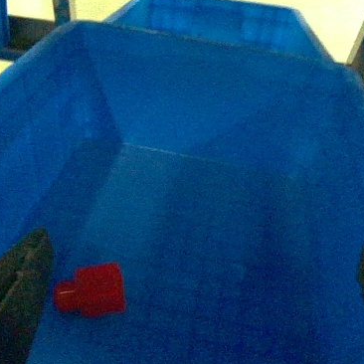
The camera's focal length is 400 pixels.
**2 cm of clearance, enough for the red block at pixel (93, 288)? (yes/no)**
No.

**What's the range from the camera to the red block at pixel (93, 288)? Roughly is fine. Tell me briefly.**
34 cm.

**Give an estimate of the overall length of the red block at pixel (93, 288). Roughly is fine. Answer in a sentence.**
That's around 6 cm.

